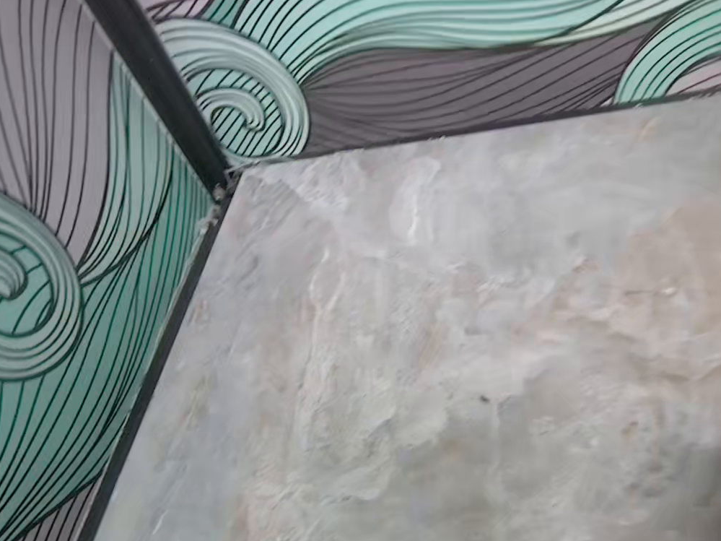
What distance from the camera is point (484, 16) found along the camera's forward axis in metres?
0.458

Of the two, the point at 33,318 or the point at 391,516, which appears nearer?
the point at 391,516

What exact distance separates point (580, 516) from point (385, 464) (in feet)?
0.386

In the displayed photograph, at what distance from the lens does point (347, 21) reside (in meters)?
0.485

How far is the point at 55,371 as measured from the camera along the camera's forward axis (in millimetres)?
393

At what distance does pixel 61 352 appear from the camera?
1.315ft

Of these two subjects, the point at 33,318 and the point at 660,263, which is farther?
the point at 33,318

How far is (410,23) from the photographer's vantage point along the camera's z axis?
47.4 centimetres

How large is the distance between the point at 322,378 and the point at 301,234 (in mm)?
162

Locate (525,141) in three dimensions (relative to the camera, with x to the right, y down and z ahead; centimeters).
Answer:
(16.1, -11.4, 46.2)

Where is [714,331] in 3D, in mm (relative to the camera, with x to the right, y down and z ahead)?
(226, 36, 277)

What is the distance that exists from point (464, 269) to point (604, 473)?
0.593 feet

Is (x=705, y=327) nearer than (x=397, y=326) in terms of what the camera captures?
Yes

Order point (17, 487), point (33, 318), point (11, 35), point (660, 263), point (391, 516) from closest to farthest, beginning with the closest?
point (391, 516)
point (660, 263)
point (17, 487)
point (33, 318)
point (11, 35)

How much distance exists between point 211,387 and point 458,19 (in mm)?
373

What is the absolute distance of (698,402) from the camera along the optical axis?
25.2 cm

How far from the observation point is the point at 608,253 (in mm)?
345

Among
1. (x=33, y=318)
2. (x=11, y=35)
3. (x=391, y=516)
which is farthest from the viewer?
(x=11, y=35)

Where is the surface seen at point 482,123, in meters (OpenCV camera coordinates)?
(0.133, -0.144, 0.523)

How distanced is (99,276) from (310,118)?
0.839 feet

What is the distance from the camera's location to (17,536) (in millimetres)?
348

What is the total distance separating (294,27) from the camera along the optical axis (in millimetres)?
498

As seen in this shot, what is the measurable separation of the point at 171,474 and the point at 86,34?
351 mm
